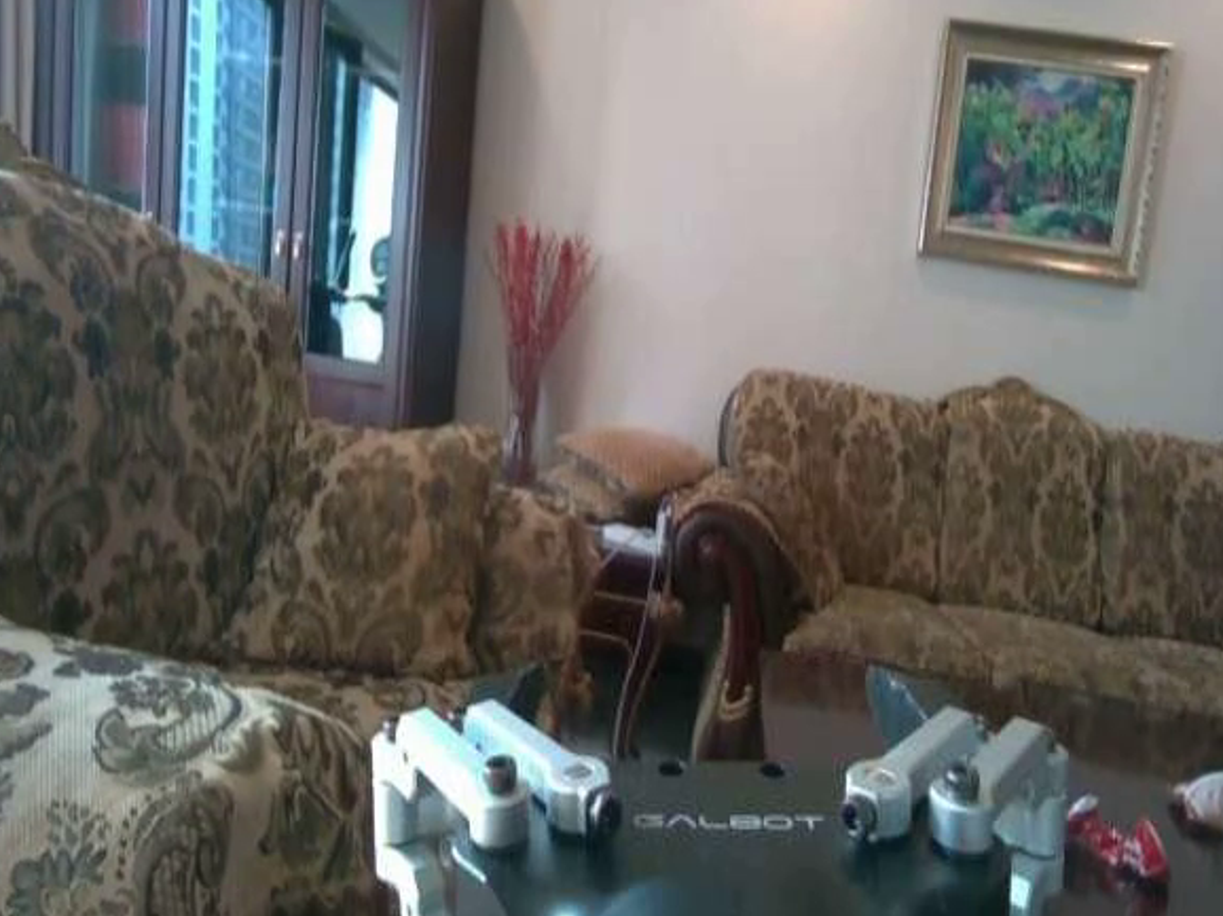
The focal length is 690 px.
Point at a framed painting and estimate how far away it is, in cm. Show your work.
Position in the image: (1046, 147)
Opposite edges: (934, 138), (1155, 165)
Size in the image = √((1155 − 934)² + (165 − 138)²) = 223 px
Physical size ≈ 80.5 cm
Depth = focal length × physical size ÷ size in the image = 690 × 80.5 ÷ 223 = 249.1 cm
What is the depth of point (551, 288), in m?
2.746
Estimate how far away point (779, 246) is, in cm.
272.7
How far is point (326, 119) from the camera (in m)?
2.514
